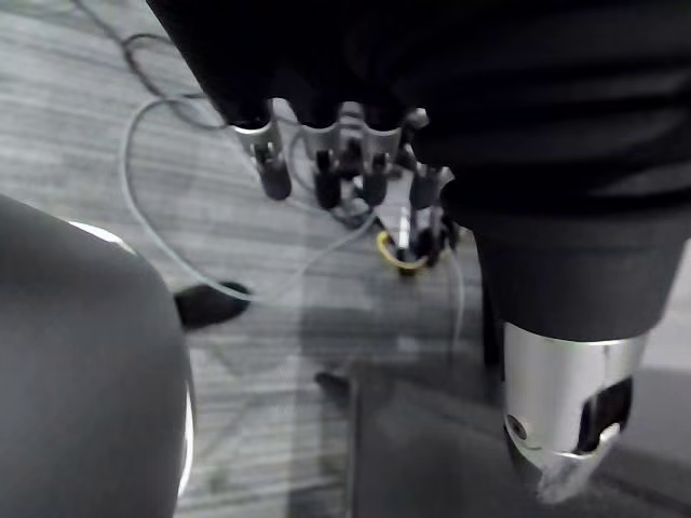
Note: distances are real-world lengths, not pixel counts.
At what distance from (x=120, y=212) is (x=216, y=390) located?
0.334m

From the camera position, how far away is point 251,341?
57.8 cm

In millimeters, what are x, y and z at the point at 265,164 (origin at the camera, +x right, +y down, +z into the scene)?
(-39, -45, 140)

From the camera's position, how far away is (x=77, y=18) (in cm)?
54.5

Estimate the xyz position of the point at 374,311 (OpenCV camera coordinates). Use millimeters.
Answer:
(38, 90, 687)

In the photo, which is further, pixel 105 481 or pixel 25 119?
pixel 25 119

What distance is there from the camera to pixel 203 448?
20.50 inches

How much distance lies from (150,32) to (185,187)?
0.302m

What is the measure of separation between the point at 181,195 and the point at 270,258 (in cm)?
18.7

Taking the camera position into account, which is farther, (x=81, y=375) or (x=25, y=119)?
(x=25, y=119)

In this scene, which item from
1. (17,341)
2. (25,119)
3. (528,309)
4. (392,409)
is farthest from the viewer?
(25,119)

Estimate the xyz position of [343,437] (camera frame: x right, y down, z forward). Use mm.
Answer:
(-24, 322, 619)

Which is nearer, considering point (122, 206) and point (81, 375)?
point (81, 375)

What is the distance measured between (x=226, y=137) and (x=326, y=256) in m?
0.297

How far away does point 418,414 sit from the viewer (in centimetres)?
27.0

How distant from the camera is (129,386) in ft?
0.516

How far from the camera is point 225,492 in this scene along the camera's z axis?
522 mm

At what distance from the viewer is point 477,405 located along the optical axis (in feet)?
0.703

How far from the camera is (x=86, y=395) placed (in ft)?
0.445

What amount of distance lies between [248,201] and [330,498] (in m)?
0.571

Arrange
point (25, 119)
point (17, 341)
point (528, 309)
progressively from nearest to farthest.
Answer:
point (528, 309)
point (17, 341)
point (25, 119)

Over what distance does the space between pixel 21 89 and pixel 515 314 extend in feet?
2.527

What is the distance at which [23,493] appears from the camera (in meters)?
0.102
